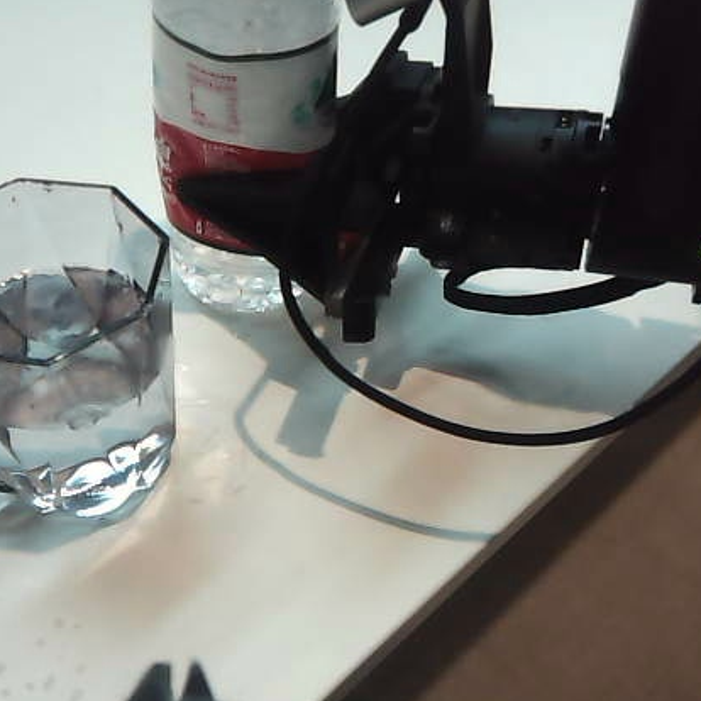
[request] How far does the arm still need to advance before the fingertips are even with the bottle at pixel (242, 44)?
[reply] 22.1 centimeters.
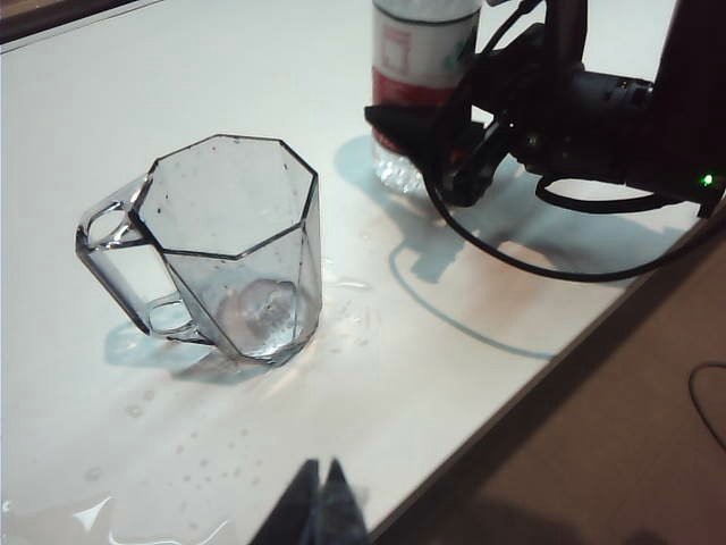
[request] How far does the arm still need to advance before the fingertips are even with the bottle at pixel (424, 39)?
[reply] 23.9 centimeters.
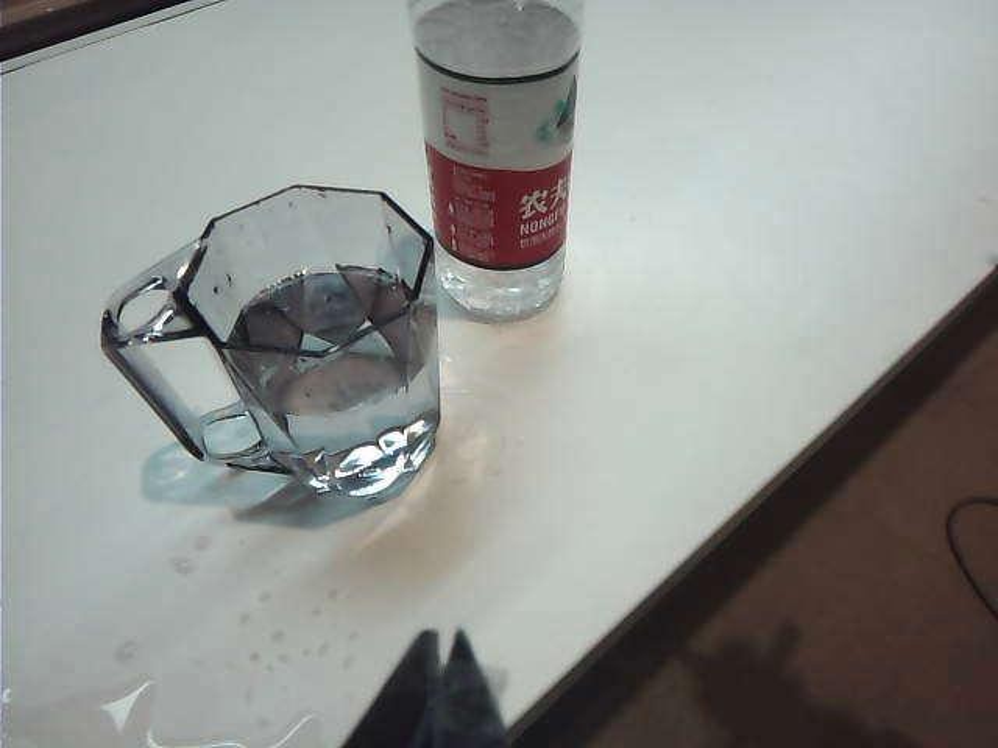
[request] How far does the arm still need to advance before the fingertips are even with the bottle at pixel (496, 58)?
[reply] 22.1 centimeters.
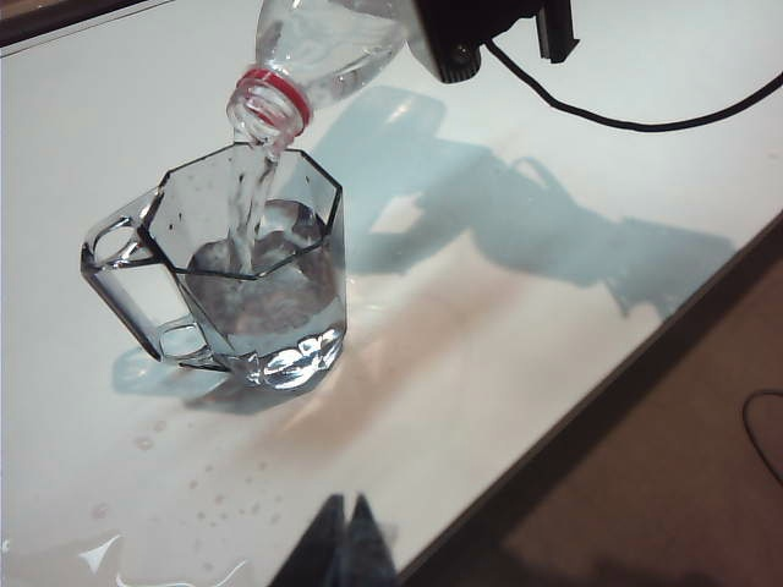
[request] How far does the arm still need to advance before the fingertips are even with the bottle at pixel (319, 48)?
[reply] 19.6 centimeters.
